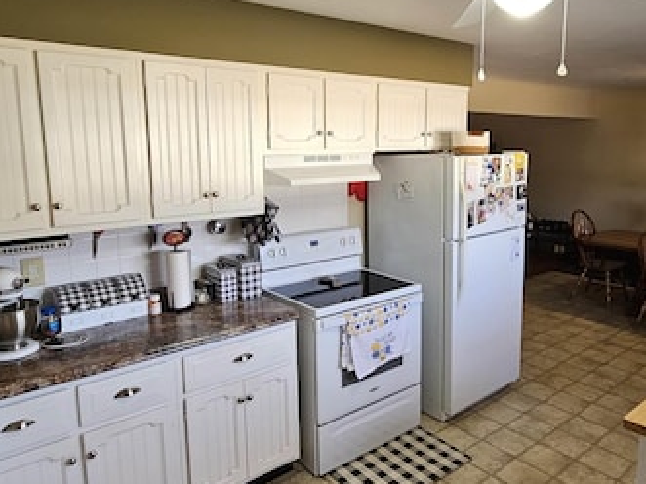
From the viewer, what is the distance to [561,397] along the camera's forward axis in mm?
3521

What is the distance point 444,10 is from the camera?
2717 mm

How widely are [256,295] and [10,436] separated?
127cm

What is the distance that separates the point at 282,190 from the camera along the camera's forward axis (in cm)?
314

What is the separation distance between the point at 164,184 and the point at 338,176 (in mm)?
886

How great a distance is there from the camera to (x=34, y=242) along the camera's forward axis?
7.85ft

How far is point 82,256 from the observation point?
2572 millimetres

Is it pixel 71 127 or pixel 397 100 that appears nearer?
pixel 71 127

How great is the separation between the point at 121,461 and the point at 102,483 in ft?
0.32

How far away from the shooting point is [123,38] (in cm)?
237

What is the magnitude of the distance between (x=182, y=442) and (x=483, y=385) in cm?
195

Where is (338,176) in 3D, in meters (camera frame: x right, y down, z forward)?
(0.10, -0.35, 2.82)

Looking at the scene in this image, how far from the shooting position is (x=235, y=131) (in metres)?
2.58

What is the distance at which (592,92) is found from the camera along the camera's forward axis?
6.47m

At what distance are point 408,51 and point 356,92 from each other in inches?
25.6

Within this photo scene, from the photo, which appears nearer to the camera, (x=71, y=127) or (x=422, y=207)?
(x=71, y=127)

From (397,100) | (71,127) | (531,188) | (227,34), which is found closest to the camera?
(71,127)

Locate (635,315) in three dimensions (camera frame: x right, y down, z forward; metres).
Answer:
(3.07, 0.71, 4.97)

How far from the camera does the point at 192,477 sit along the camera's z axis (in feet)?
8.03

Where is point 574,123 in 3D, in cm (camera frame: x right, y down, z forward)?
(354, -166, 707)

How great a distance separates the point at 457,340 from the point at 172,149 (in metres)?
1.96

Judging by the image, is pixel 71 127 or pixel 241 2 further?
pixel 241 2

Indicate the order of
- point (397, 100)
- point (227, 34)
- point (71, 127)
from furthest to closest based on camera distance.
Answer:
point (397, 100) > point (227, 34) > point (71, 127)
